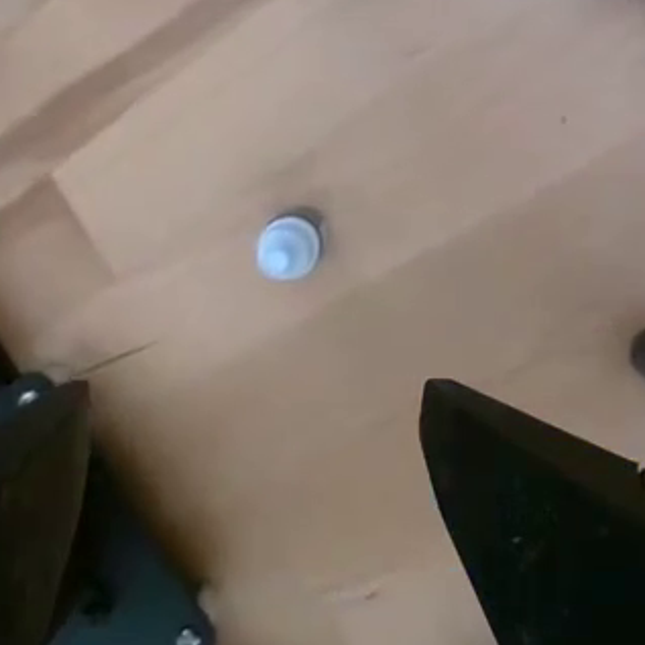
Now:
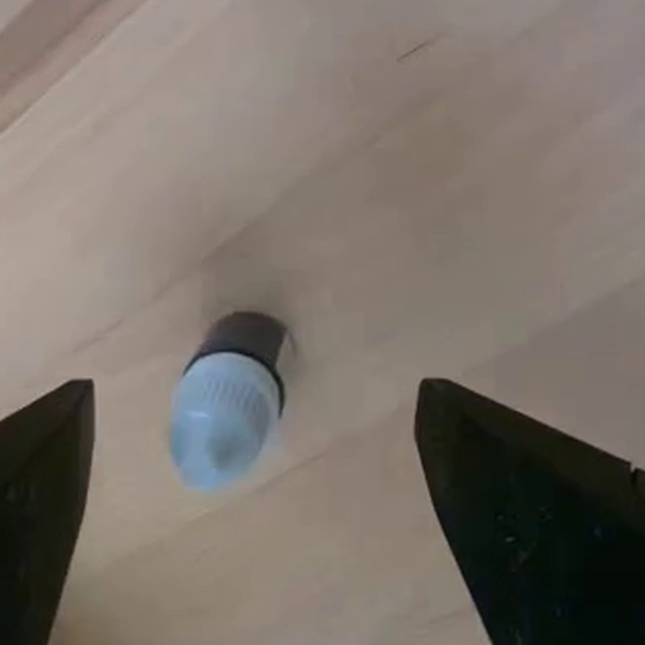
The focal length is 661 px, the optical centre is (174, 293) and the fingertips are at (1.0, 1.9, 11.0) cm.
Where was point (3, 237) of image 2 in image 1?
[147, 155]
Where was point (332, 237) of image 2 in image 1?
[357, 160]
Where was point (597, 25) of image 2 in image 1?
[520, 42]
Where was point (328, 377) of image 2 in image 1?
[351, 248]
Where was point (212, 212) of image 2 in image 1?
[284, 143]
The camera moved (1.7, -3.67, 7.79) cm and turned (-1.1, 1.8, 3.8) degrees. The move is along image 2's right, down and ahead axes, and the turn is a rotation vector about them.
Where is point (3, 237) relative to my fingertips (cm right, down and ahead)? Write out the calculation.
Same point in image 1: (147, 155)
Lens distortion: small
With the camera's turn undone = (147, 155) rotated by (1.1, -1.8, -3.8) degrees = (116, 144)
Shift in x = 116 − 3 = 113 px
Pixels from centre = 116 − 174 = -58 px
Depth = (focal length × move right − pixels from centre × move ahead) / shift = (661 × 1.7 − (-58) × 7.79) / 113 = (1123.7 − (-451.82)) / 113 = 1575.52 / 113 = 13.9 cm
Right of the camera = (x − centre x) × depth / focal length = (3 − 174) × 13.9 / 661 = -3.6 cm
Down from the camera = (y − centre y) × depth / focal length = (237 − 293) × 13.9 / 661 = -1.2 cm
Offset = (right, down, depth) − fingertips = (-3.6, -1.2, 13.9) − (1.0, 1.9, 11.0) = (-4.6, -3.1, 2.9) cm
Between the fingers? no
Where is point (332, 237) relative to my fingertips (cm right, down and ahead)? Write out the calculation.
Same point in image 1: (357, 160)
Lens distortion: small
With the camera's turn undone = (357, 160) rotated by (1.1, -1.8, -3.8) degrees = (326, 137)
Shift in y = 137 − 237 = -100 px
Pixels from centre = 137 − 293 = -156 px
Depth = (focal length × move down − pixels from centre × move ahead) / shift = (661 × (-3.67) − (-156) × 7.79) / (-100) = (-2425.87 − (-1215.24)) / (-100) = -1210.63 / (-100) = 12.1 cm
Right of the camera = (x − centre x) × depth / focal length = (332 − 174) × 12.1 / 661 = 2.9 cm
Down from the camera = (y − centre y) × depth / focal length = (237 − 293) × 12.1 / 661 = -1.0 cm
Offset = (right, down, depth) − fingertips = (2.9, -1.0, 12.1) − (1.0, 1.9, 11.0) = (1.9, -2.9, 1.1) cm
Between the fingers? no
